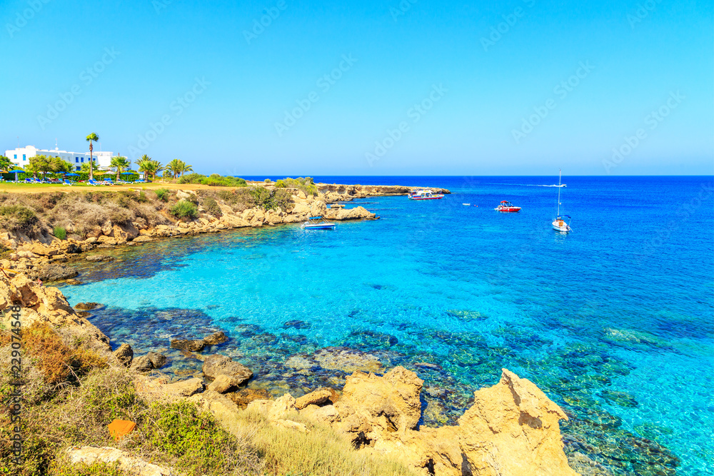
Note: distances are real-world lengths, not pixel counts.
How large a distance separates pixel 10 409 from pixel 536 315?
69.6ft

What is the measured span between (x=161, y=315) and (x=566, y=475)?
19011 millimetres

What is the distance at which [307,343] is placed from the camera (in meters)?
16.5

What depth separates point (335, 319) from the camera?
1952cm

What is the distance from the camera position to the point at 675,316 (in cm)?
1970

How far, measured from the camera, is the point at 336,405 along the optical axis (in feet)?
34.8

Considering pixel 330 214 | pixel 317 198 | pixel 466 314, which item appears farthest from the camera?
pixel 317 198

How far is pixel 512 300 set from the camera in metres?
22.6

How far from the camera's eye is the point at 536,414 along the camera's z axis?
27.1 feet

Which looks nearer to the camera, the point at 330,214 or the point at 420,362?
the point at 420,362

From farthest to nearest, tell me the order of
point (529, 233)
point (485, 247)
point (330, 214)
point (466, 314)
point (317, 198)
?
point (317, 198) > point (330, 214) > point (529, 233) > point (485, 247) > point (466, 314)

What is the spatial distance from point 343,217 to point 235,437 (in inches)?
2151

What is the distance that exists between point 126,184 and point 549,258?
6123cm

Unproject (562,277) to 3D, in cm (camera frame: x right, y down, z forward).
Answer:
(1567, 300, 2755)

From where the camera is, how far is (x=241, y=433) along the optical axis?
22.7 ft

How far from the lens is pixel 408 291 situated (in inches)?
963

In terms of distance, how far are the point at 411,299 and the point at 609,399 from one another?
11.9 m

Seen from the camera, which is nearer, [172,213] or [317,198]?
[172,213]

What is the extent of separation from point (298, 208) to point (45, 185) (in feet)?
109

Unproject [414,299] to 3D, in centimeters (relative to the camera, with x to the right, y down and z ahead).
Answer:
(364, 389, 2286)

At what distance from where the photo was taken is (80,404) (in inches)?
260

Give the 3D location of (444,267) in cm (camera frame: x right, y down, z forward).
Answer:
(747, 256, 3083)
